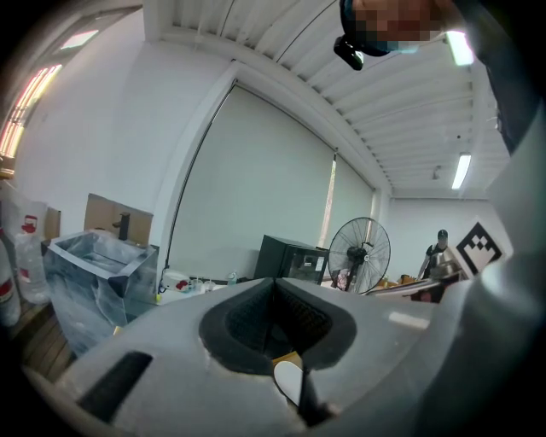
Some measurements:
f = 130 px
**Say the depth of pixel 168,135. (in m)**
0.716 m

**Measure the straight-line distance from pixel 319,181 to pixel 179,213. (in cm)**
171.5 cm

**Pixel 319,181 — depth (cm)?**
173.5 cm

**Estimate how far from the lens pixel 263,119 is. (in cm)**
128.4 cm

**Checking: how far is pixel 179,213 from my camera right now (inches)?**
37.9 in

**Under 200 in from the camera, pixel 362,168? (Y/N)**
Y

